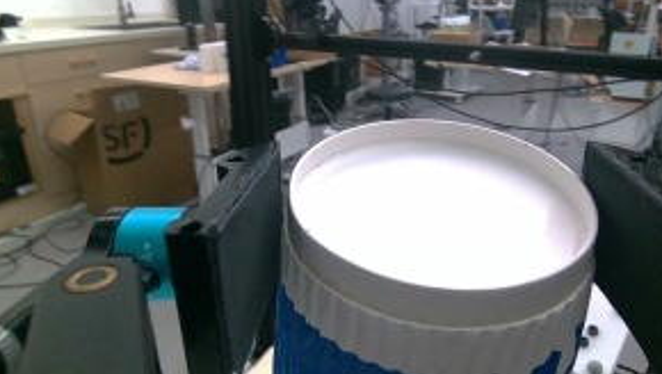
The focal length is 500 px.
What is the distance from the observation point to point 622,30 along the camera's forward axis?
491.1 centimetres

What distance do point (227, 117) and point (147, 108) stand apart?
1.317 ft

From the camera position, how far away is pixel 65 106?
261.5 cm

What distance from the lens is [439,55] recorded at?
1.00m

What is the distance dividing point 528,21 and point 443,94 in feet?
6.01

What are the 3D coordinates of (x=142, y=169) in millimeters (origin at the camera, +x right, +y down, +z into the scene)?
(-912, -87, 2543)

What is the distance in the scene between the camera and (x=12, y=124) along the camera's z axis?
8.040 ft

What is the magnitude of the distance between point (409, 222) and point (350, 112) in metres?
4.14

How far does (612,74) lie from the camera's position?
2.784 feet

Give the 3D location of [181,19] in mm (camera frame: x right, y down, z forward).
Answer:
(-905, -1031, 3123)

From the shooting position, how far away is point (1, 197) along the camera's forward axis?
2468mm

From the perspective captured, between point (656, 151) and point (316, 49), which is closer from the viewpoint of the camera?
point (316, 49)

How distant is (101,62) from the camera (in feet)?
8.96

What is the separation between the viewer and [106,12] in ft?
10.49

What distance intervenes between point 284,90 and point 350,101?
5.702ft

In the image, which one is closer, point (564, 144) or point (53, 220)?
point (53, 220)

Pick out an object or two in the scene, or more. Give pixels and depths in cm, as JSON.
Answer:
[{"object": "cup", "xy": [434, 242], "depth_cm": 8.4}]

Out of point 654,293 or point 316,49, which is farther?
point 316,49
